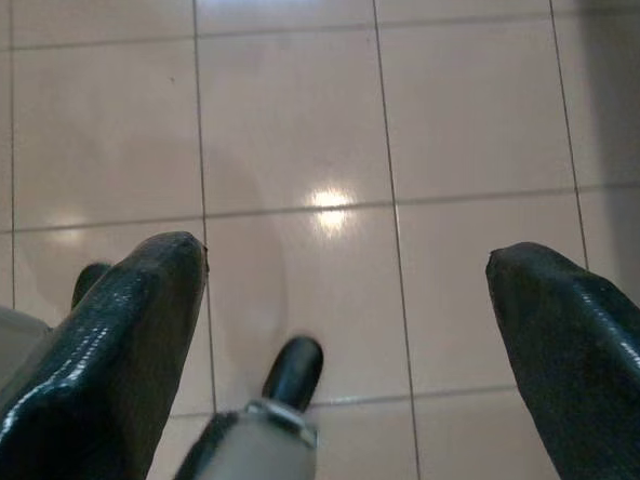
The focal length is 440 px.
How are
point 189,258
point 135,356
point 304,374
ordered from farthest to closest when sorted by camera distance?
point 304,374, point 189,258, point 135,356

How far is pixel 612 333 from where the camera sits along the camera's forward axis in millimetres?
63

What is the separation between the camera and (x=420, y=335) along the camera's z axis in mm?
662

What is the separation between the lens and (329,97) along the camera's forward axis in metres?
0.693

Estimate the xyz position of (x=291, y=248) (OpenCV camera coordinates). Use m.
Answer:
(-0.044, 0.012, 0.670)

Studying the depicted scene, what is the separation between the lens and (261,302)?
663 millimetres

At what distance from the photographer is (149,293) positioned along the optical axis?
2.74 inches

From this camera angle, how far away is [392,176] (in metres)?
0.684

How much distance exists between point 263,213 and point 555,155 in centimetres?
47.6

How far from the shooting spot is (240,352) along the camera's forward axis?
0.654 m

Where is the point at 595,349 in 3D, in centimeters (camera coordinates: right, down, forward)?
(4.0, 1.6, 6.5)

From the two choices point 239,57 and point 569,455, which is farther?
point 239,57

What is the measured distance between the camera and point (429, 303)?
66.7cm

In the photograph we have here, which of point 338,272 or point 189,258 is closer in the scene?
point 189,258

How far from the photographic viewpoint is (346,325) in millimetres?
661

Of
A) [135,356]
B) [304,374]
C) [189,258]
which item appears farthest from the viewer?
[304,374]

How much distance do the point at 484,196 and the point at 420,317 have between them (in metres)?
0.215

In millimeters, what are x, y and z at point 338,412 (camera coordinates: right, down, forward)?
(28, 255, 649)

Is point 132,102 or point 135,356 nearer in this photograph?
point 135,356

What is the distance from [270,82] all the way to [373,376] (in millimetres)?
482

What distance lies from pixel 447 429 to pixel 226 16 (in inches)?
28.60

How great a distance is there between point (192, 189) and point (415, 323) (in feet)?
1.302

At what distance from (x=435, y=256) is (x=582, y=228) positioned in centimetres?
24.2
